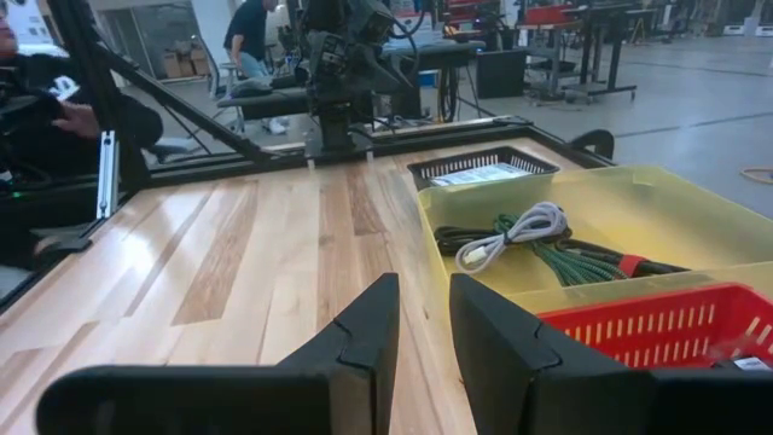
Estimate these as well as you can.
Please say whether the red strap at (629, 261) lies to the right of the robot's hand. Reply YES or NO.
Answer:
YES
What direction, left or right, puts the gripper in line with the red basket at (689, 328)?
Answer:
right
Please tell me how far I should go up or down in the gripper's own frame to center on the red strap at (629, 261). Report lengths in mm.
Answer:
down by 94
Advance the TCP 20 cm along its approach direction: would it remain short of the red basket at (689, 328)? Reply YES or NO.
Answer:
NO
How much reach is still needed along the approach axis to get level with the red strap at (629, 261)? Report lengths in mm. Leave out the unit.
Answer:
201
